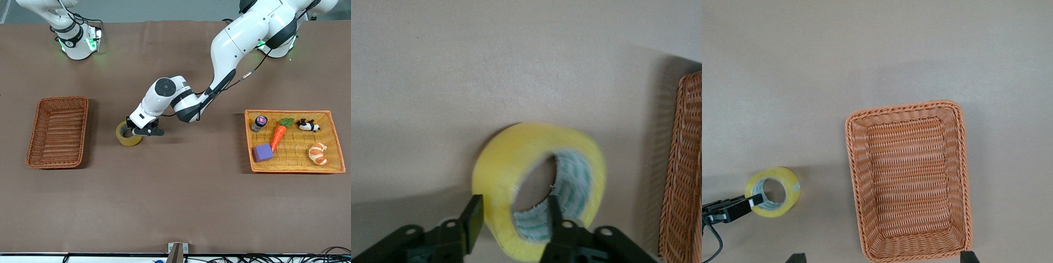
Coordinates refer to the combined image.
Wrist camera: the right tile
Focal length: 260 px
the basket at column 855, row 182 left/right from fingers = Left: 3.3 inches.
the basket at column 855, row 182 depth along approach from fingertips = 15.4 inches.
